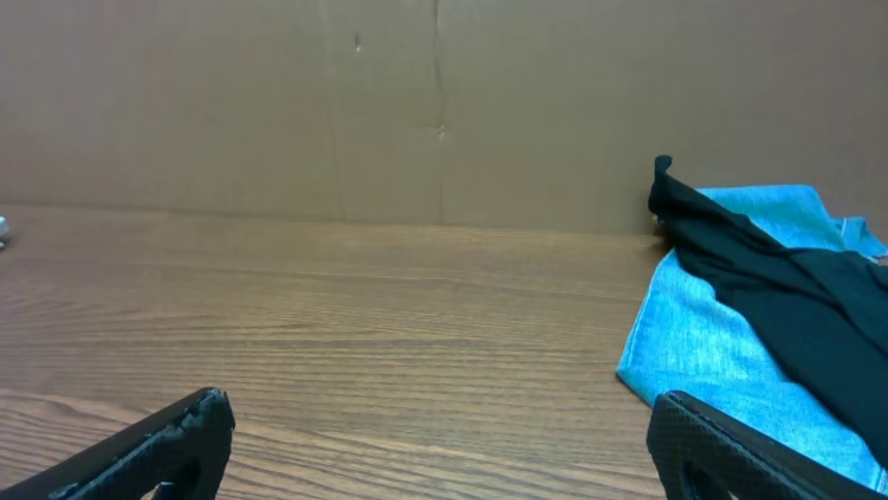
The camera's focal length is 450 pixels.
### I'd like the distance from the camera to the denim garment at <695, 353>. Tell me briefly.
It's about 37.0 cm away.

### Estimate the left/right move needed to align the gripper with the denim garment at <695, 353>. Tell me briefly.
21.0 cm to the right.

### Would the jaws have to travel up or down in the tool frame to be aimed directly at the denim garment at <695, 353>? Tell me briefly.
Go down.

